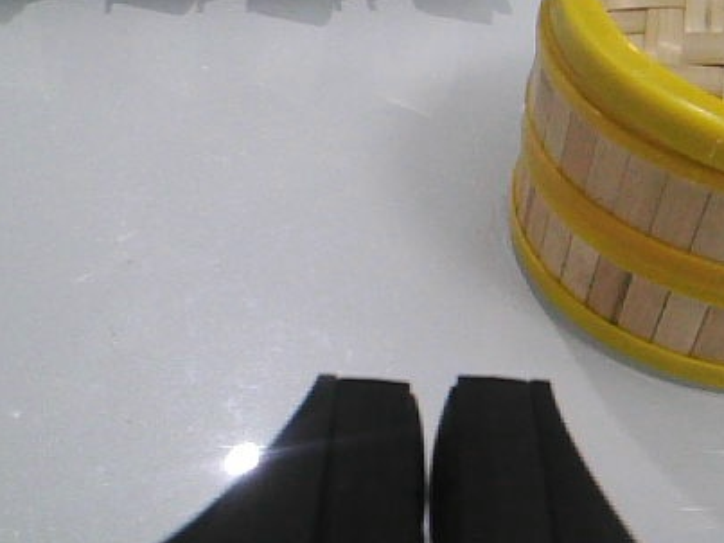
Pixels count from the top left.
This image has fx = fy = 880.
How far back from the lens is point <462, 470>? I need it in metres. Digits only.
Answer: 0.094
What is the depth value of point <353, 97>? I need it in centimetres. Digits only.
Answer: 56.0
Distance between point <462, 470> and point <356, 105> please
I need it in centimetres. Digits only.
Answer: 47.8
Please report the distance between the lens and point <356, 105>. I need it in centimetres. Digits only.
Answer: 55.5
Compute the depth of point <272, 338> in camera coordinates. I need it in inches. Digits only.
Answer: 16.7
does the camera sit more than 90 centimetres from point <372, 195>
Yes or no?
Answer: no
